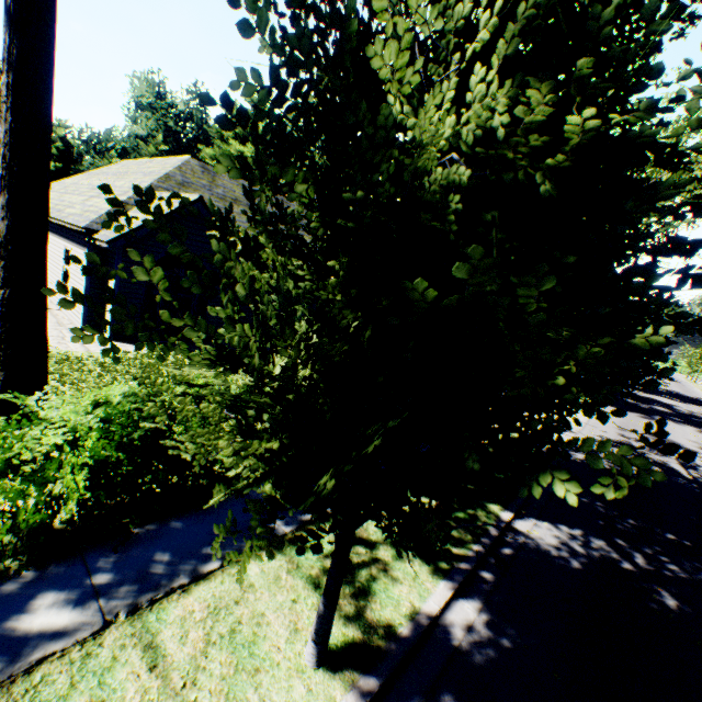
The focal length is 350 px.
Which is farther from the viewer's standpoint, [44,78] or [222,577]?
[44,78]

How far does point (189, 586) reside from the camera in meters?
4.01

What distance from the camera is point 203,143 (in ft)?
212

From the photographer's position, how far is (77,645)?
10.5ft

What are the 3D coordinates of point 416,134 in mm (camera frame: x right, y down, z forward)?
(262, -869, 1407)

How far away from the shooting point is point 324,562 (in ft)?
15.7

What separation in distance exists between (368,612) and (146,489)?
308 cm

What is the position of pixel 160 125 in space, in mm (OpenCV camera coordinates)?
(-28821, -34136, 53156)

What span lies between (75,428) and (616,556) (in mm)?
9160

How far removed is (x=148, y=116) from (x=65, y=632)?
68000mm

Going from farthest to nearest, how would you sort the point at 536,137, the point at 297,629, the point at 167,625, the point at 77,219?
1. the point at 77,219
2. the point at 297,629
3. the point at 167,625
4. the point at 536,137

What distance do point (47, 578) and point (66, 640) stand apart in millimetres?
814

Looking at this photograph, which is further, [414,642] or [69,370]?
[69,370]

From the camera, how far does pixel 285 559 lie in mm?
4680

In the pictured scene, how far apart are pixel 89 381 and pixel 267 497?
8.40m

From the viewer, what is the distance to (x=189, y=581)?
13.3 feet

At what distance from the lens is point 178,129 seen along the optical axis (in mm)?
55812

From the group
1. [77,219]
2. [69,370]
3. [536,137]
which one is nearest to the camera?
[536,137]

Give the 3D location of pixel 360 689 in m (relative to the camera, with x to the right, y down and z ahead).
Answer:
(0.09, 3.28, 3.40)

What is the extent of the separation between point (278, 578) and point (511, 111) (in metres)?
5.11

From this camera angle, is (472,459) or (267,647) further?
(267,647)

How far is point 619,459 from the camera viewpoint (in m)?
1.30

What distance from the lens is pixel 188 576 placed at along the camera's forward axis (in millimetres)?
4129
